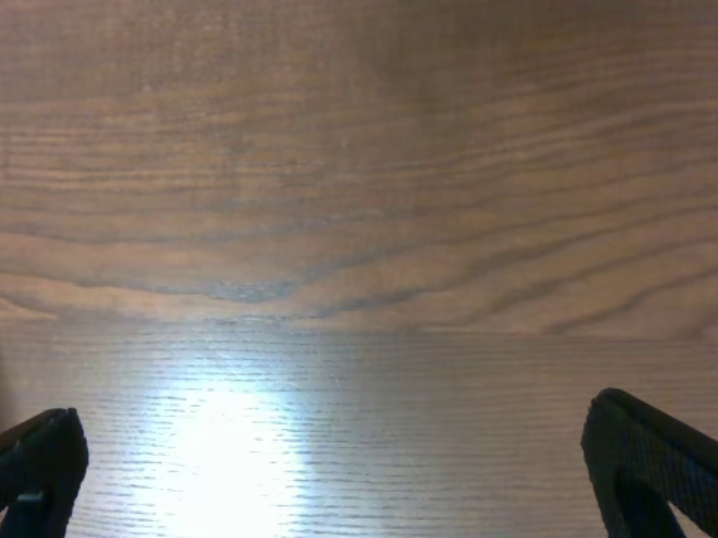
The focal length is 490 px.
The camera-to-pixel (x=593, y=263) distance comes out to 0.265 meters.
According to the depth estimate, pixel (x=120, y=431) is 0.283 meters from the camera.
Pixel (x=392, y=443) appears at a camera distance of 0.278 meters.
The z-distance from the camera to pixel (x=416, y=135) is 0.261 meters.
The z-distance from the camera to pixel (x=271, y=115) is 0.262 meters.
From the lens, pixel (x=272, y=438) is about 0.280 meters away.
